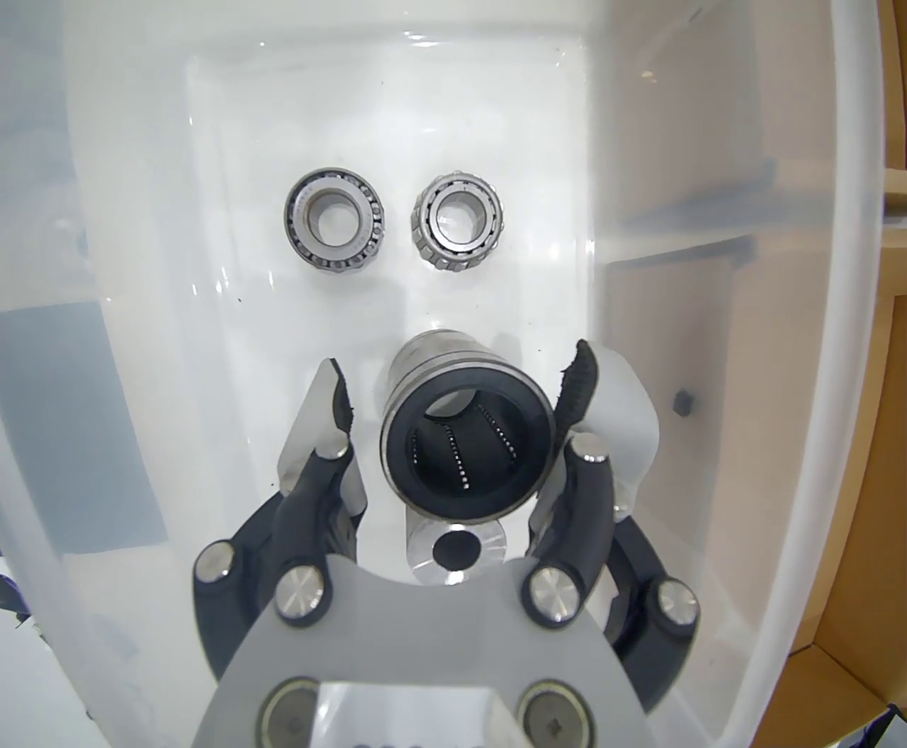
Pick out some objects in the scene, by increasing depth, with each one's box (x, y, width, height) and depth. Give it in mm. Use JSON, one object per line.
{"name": "white plastic bin", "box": [0, 0, 882, 748], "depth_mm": 105}
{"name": "silver metal cylinder", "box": [406, 507, 101, 79], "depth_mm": 124}
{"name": "cylindrical linear bearing", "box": [284, 168, 101, 104], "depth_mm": 140}
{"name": "cylindrical linear bearing", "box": [411, 171, 93, 100], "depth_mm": 147}

